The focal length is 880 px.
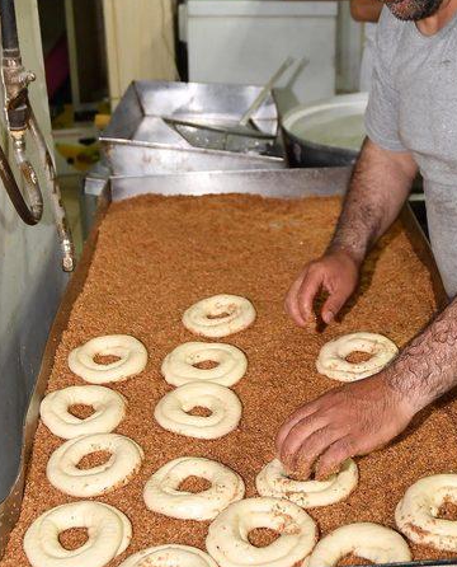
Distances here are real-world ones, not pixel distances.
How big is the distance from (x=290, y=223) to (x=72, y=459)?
118 centimetres

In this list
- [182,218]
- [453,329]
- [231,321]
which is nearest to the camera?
[453,329]

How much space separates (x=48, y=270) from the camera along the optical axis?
2448mm

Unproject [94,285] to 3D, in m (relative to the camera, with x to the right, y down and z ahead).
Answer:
(-0.33, 0.00, 2.25)

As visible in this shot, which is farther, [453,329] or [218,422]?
[218,422]

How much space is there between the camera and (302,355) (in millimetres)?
1934

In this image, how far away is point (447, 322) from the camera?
4.63 feet

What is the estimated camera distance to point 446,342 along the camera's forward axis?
4.58ft

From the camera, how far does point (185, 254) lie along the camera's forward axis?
7.95 feet

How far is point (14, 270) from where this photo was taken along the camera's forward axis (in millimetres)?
2091

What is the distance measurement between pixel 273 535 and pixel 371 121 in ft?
3.51

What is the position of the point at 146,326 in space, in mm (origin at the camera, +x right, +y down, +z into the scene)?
(-189, 97, 2091)

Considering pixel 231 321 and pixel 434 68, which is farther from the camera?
pixel 231 321

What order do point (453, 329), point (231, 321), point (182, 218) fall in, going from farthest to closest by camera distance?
1. point (182, 218)
2. point (231, 321)
3. point (453, 329)

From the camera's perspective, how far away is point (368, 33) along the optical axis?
3765 mm

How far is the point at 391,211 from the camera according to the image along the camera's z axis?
86.4 inches

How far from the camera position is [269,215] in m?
2.66

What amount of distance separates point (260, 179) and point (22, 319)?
3.17 ft

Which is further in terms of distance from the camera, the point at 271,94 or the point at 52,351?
the point at 271,94

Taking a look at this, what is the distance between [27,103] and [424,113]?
2.77 ft

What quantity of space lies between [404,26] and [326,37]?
2.25 metres

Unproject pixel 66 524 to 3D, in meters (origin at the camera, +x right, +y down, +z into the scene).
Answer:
(-0.26, 0.39, 1.50)

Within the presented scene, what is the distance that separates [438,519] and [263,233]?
128cm
